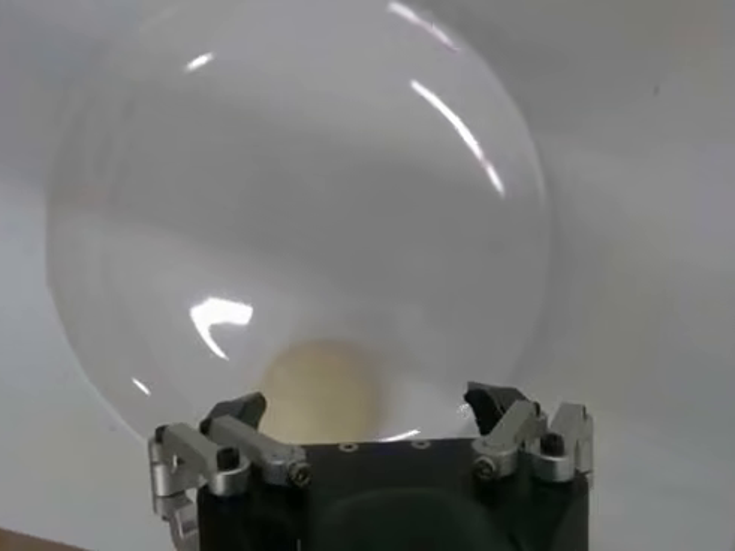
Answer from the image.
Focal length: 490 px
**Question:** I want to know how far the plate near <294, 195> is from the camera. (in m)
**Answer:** About 0.320 m.

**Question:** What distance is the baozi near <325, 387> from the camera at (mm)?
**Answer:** About 319 mm.

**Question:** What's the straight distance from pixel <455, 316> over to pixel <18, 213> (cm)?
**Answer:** About 28.9 cm.

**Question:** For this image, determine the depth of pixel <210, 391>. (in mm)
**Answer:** About 315 mm.

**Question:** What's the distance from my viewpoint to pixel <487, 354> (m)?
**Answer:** About 0.337 m.

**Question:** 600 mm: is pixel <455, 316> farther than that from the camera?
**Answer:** No.

